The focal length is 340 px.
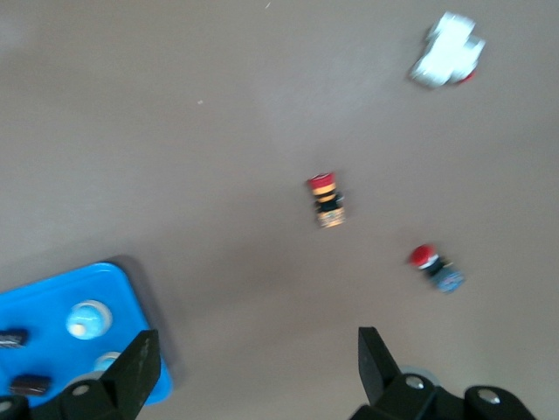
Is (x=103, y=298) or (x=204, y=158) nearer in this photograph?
(x=204, y=158)

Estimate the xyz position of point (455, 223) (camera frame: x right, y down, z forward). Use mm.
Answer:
(269, 19, 520)

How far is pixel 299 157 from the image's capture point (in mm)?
515

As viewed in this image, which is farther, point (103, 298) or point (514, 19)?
point (103, 298)

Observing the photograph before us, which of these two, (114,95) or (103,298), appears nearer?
(114,95)

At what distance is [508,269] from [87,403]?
60.1 centimetres

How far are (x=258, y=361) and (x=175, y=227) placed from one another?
0.896 feet

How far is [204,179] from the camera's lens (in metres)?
0.53

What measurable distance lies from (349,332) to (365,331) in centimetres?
45.3

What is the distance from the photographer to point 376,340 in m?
0.13

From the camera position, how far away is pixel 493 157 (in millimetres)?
498

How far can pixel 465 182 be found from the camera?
50.7 cm

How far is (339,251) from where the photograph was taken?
1.771 ft

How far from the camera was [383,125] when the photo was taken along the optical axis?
1.637ft

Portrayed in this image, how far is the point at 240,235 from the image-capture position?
54.4 centimetres

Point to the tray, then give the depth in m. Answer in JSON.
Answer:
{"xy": [48, 302], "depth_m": 0.582}

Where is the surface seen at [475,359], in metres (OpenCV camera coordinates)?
(0.326, 0.248, 0.563)

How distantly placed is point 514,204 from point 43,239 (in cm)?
75.9
